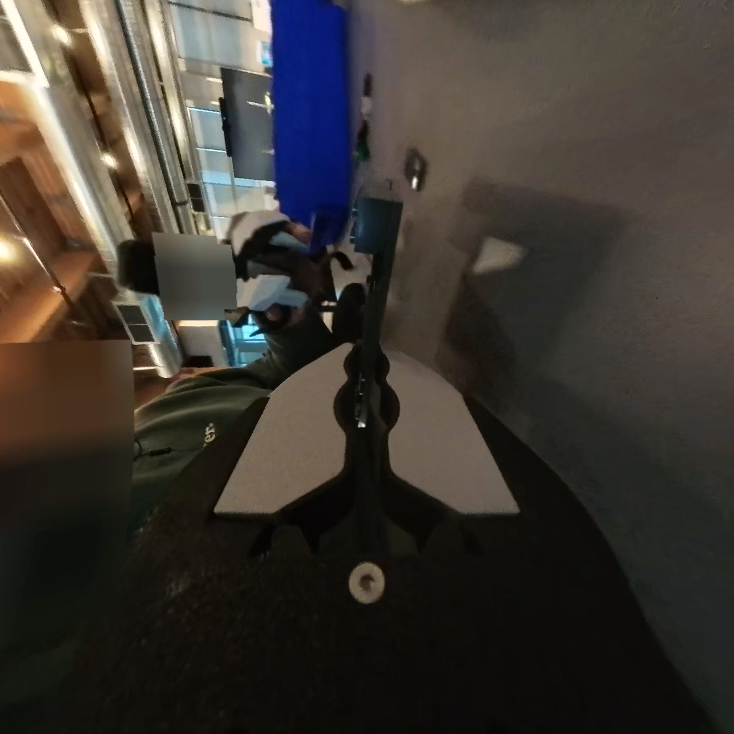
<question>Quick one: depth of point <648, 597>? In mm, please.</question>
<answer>It's roughly 80 mm from the lens.</answer>
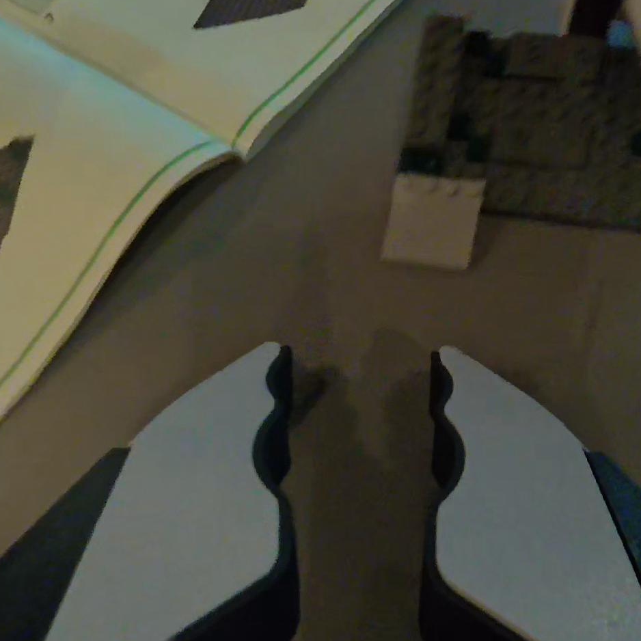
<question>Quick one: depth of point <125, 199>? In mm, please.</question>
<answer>It's roughly 221 mm from the lens.</answer>
